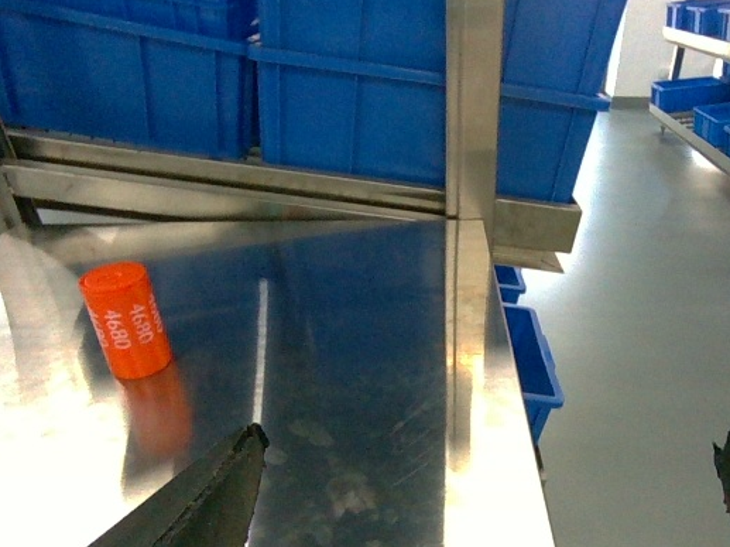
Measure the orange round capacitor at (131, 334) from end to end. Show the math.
Actual size ≈ 9.2 cm
Endpoints: (108, 264), (145, 375)
Size in pixels = √((145 − 108)² + (375 − 264)²) = 117 px
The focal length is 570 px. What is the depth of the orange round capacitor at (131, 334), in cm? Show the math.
Depth = focal length × actual size ÷ size in pixels = 570 × 9.2 ÷ 117 = 44.8 cm
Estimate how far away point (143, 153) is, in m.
0.761
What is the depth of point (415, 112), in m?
0.765
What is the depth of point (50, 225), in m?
0.733
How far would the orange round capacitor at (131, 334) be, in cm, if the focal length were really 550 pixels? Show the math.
Depth = focal length × actual size ÷ size in pixels = 550 × 9.2 ÷ 117 = 43.2 cm
